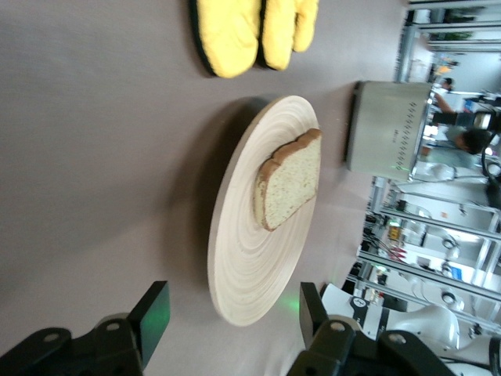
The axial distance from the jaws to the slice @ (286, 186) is 0.25 meters.
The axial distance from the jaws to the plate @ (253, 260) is 0.25 meters.
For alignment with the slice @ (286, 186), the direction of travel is right.
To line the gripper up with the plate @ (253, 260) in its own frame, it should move 0.01 meters right and 0.06 meters down.
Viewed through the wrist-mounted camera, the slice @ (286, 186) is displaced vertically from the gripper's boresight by 0.05 meters up.
